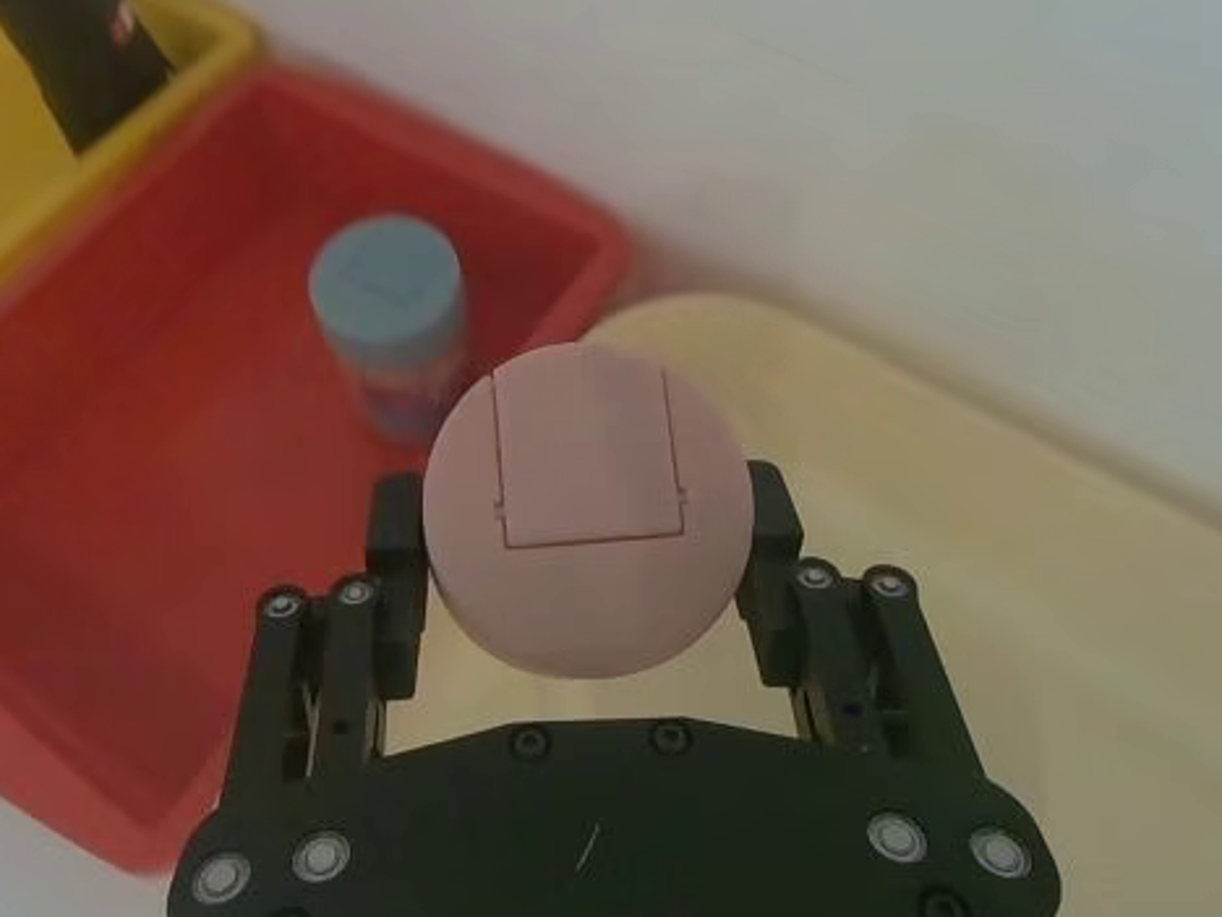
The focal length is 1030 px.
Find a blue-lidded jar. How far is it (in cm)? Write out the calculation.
Pixel: (385, 283)
Endpoints: (336, 359), (462, 296)
Size in the image = √((462 − 336)² + (359 − 296)²) = 141 px
True size ≈ 4.6 cm
Depth = focal length × true size ÷ size in the image = 1030 × 4.6 ÷ 141 = 33.6 cm
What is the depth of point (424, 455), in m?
0.380
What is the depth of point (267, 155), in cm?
42.7
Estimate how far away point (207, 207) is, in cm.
41.0
